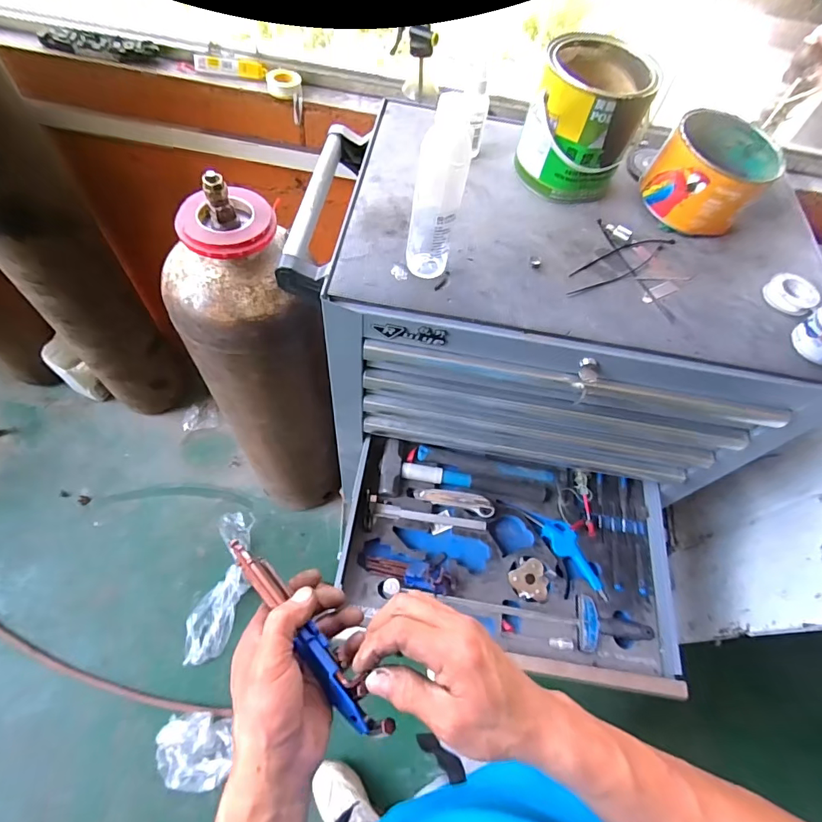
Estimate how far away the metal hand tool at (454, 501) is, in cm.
91.2
